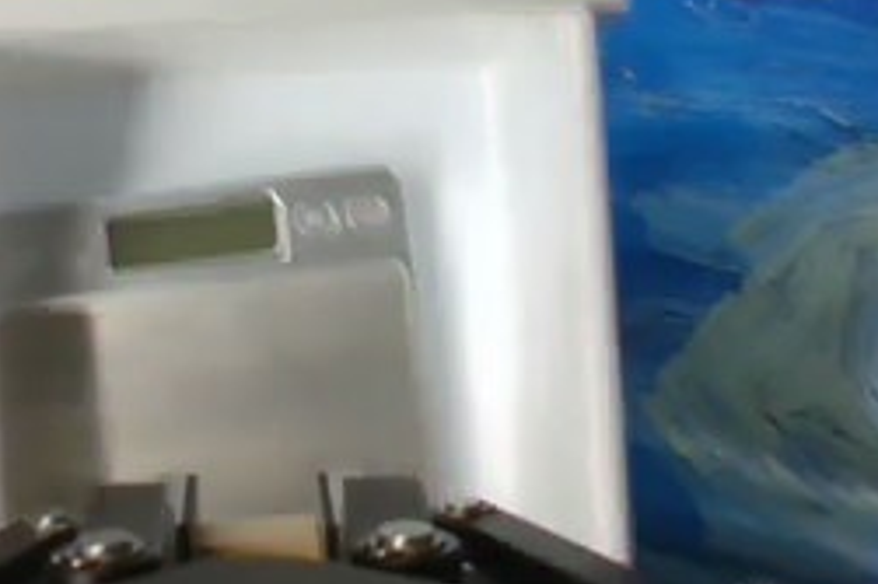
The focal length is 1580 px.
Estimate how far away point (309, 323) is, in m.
0.38
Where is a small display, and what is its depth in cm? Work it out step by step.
Pixel: (222, 232)
Edges: (111, 244), (277, 223)
Apparent span = √((277 − 111)² + (244 − 223)²) = 167 px
Physical span ≈ 4.1 cm
Depth = focal length × physical span / apparent span = 1580 × 4.1 / 167 = 38.8 cm
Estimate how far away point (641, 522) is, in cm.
48.7
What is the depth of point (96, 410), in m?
0.37
